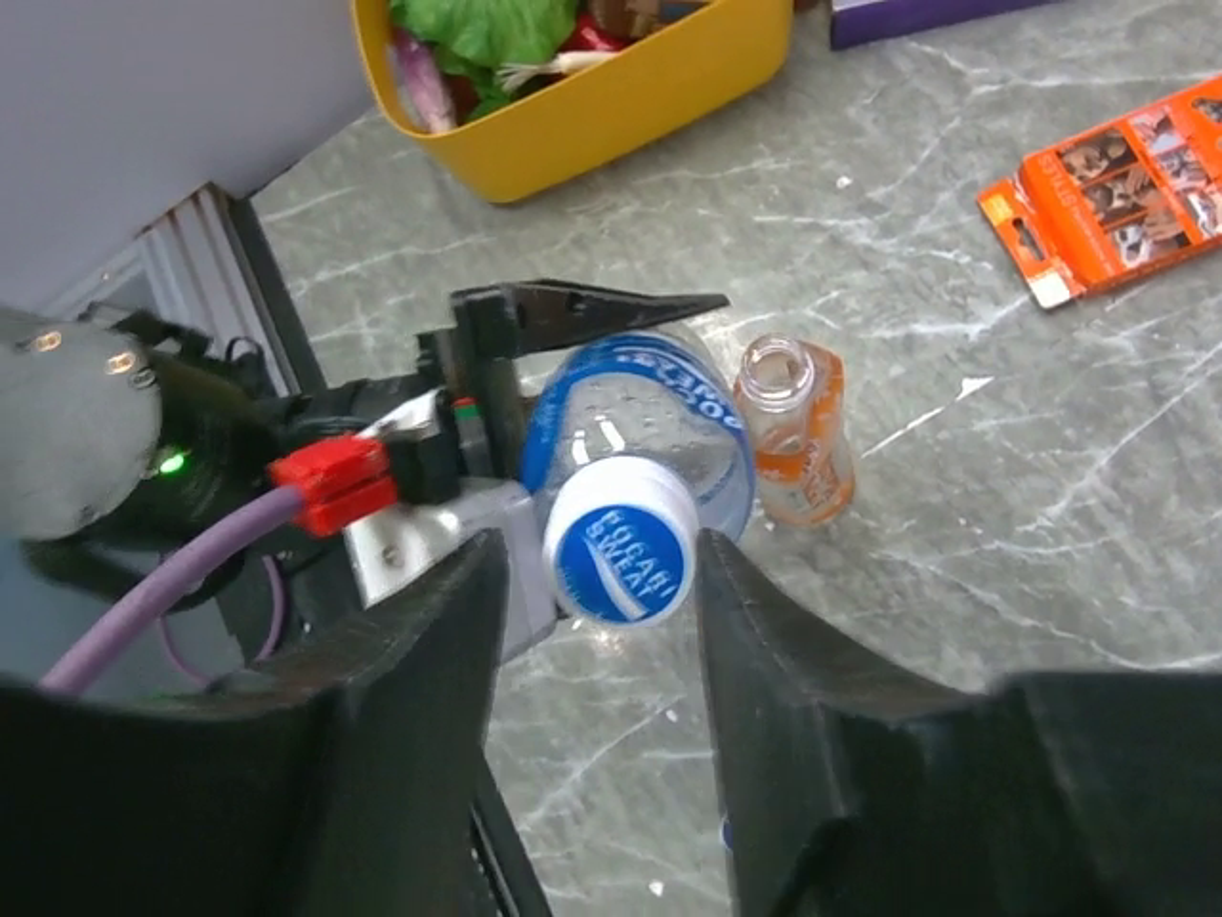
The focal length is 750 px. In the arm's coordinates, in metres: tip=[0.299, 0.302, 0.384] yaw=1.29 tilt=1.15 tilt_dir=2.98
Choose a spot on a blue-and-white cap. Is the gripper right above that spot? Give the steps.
Blue-and-white cap: pixel (621, 545)
Going straight down, the gripper lands at: (598, 547)
Gap right in the picture ≈ 0.008 m
Gap up in the picture ≈ -0.001 m
Picture right, in the arm's axes = (cos(yaw), sin(yaw)) = (cos(1.29), sin(1.29)) = (0.277, 0.961)
Picture up, in the arm's axes = (-sin(yaw), cos(yaw)) = (-0.961, 0.277)
Move = gap right × picture right + gap up × picture up = 0.008 × (0.277, 0.961) + (-0.001) × (-0.961, 0.277) = (0.003, 0.007) m
Goal = tip + move = (0.299, 0.302) + (0.003, 0.007) = (0.302, 0.309) m
Distance to move = √(0.003² + 0.007²) = 0.008 m
Lined up (within 0.02 m)? 0.008 < 0.02, so yes
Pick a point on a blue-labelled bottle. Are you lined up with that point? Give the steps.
Blue-labelled bottle: pixel (650, 411)
Going straight down, the gripper lands at: (598, 547)
Gap right in the picture ≈ 0.005 m
Gap up in the picture ≈ 0.036 m
Picture right, in the arm's axes = (cos(yaw), sin(yaw)) = (cos(1.29), sin(1.29)) = (0.277, 0.961)
Picture up, in the arm's axes = (-sin(yaw), cos(yaw)) = (-0.961, 0.277)
Move = gap right × picture right + gap up × picture up = 0.005 × (0.277, 0.961) + 0.036 × (-0.961, 0.277) = (-0.033, 0.015) m
Goal = tip + move = (0.299, 0.302) + (-0.033, 0.015) = (0.266, 0.317) m
Distance to move = √((-0.033)² + 0.015²) = 0.036 m
Lined up (within 0.02 m)? 0.036 ≥ 0.02, so no
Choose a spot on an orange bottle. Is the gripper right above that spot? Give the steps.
Orange bottle: pixel (797, 436)
Going straight down, the gripper lands at: (598, 547)
Gap right in the picture ≈ 0.033 m
Gap up in the picture ≈ 0.073 m
Picture right, in the arm's axes = (cos(yaw), sin(yaw)) = (cos(1.29), sin(1.29)) = (0.277, 0.961)
Picture up, in the arm's axes = (-sin(yaw), cos(yaw)) = (-0.961, 0.277)
Move = gap right × picture right + gap up × picture up = 0.033 × (0.277, 0.961) + 0.073 × (-0.961, 0.277) = (-0.061, 0.052) m
Goal = tip + move = (0.299, 0.302) + (-0.061, 0.052) = (0.238, 0.354) m
Distance to move = √((-0.061)² + 0.052²) = 0.080 m
Lined up (within 0.02 m)? 0.080 ≥ 0.02, so no
